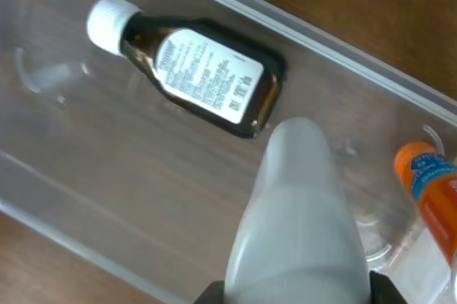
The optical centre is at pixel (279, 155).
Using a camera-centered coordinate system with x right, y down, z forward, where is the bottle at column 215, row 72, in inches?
(-1.4, -1.8, 8.6)
